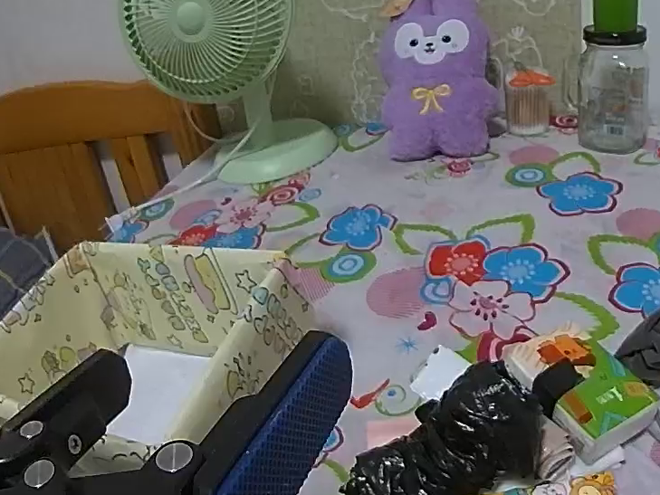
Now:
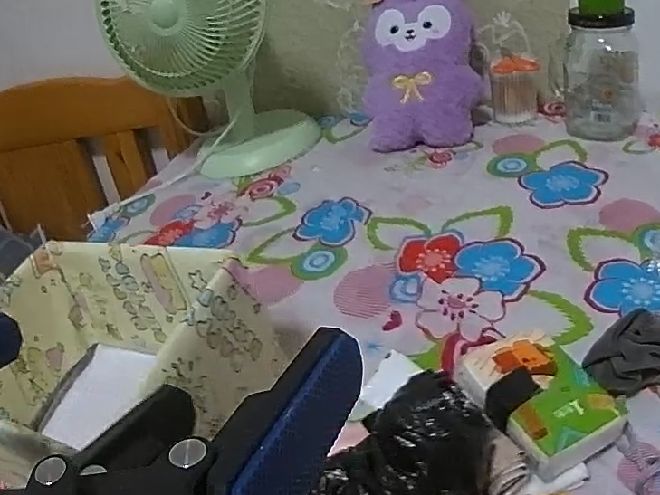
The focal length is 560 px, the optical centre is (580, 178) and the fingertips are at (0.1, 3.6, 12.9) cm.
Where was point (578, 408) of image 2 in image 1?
[618, 394]
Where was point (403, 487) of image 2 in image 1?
[461, 469]
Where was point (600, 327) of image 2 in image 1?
[627, 324]
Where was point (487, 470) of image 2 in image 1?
[539, 451]
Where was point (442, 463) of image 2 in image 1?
[501, 445]
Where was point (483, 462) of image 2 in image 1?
[536, 444]
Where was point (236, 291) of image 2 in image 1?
[287, 290]
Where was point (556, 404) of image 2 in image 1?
[597, 391]
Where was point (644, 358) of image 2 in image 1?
out of view
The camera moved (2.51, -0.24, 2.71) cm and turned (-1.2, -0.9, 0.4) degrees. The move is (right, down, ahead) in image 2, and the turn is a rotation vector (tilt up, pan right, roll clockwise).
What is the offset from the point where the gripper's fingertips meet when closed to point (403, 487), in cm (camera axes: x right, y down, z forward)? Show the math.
Same point in image 1: (461, 469)
Lens distortion: too large to triangulate
Depth ≈ 20.0 cm
Right of the camera ≈ -7.4 cm
Down from the camera ≈ 13.0 cm
From the fingertips = (right, down, depth) − fingertips = (-7.4, 13.0, 20.0) − (0.1, 3.6, 12.9) = (-7.5, 9.4, 7.1) cm
Between the fingers? no
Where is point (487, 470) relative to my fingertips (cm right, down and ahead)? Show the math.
Same point in image 1: (539, 451)
Lens distortion: too large to triangulate
Depth ≈ 20.7 cm
Right of the camera ≈ -3.8 cm
Down from the camera ≈ 12.1 cm
From the fingertips = (right, down, depth) − fingertips = (-3.8, 12.1, 20.7) − (0.1, 3.6, 12.9) = (-3.9, 8.5, 7.8) cm
Between the fingers? no
